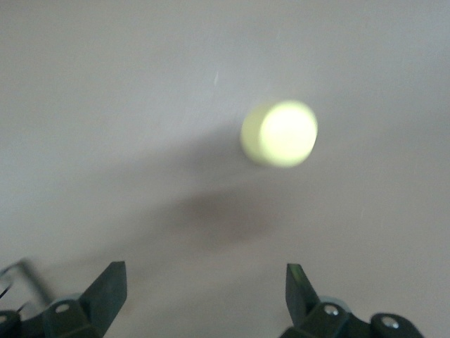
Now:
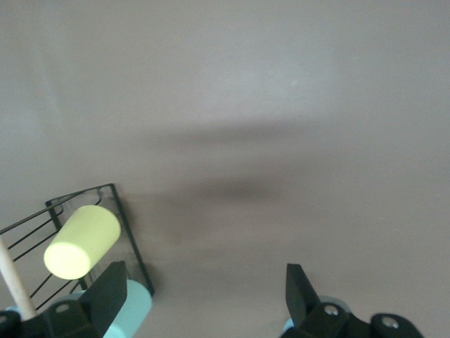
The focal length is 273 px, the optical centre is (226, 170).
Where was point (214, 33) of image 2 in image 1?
[103, 48]
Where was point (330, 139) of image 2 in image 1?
hidden
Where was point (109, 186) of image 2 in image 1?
[16, 267]
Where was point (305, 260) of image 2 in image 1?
hidden
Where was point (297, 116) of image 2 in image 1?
[230, 125]
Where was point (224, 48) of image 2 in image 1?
[120, 63]
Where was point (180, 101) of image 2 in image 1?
[82, 139]
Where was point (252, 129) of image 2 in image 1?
[181, 154]
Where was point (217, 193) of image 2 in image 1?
[159, 242]
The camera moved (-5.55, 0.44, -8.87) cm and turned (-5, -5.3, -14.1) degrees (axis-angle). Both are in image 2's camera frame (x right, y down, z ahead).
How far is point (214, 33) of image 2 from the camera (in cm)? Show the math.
In image 1: (103, 48)
Lens distortion: small
Without the rotation = (103, 48) rotated by (5, 5.3, 14.1) degrees = (163, -1)
Disparity in x = 163 - 214 = -51 px
Pixels from centre = 163 - 226 = -63 px
Depth = (focal length × move right - pixels from centre × move ahead) / disparity = (273 × (-5.55) - (-63) × (-8.87)) / (-51) = (-1515.15 - 558.81) / (-51) = -2073.96 / (-51) = 40.7 cm
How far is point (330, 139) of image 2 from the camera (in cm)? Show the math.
In image 1: hidden, so can't triangulate
Estimated depth ≈ 42.3 cm
